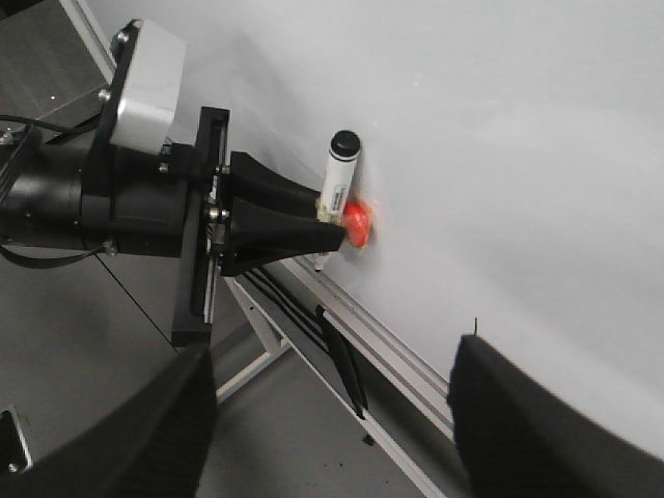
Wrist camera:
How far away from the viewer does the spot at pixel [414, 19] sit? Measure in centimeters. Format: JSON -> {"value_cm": 18.6}
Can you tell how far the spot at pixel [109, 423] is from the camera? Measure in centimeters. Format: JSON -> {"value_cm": 7.9}
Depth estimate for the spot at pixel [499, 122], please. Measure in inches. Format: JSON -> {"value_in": 7.2}
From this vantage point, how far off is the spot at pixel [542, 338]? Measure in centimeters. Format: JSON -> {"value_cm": 24.2}
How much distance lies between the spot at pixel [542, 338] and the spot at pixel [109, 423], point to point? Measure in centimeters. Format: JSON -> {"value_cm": 21.1}
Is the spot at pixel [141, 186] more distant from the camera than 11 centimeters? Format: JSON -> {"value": true}
